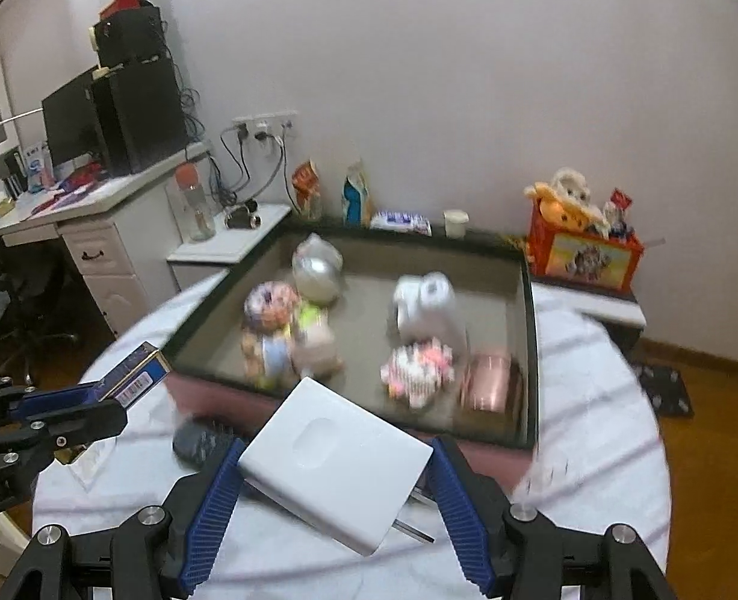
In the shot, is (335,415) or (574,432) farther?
(574,432)

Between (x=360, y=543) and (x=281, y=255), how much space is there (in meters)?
0.38

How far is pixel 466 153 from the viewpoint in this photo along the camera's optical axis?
1.07 meters

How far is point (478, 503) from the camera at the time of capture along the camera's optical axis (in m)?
0.08

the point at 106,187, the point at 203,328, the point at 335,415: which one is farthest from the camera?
the point at 106,187

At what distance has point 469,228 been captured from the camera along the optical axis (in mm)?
1206

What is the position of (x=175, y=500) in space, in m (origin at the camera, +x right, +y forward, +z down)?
(-0.046, 0.070, 0.047)

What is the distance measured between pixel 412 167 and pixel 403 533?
1.11 metres

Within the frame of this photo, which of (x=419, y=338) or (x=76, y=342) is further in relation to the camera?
(x=76, y=342)

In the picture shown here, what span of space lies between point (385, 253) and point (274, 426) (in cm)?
31.6

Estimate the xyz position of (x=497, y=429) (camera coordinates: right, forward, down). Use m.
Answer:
(0.084, 0.217, 0.080)

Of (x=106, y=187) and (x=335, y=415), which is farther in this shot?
(x=106, y=187)

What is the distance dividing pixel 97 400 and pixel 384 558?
0.18 metres

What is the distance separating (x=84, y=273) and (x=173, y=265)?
330 mm

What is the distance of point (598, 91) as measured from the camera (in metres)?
0.82

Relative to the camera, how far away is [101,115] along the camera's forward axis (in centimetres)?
82.8

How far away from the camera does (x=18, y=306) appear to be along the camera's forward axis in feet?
3.40

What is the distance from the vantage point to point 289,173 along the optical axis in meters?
1.24

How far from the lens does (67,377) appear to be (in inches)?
48.07

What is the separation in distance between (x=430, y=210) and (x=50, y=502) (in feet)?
3.99

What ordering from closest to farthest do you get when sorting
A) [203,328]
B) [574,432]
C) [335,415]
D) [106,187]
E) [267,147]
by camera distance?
[335,415], [574,432], [203,328], [106,187], [267,147]

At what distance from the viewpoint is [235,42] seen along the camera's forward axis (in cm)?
96.5

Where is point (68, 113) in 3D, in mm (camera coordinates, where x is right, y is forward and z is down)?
(-1197, 1020, -846)
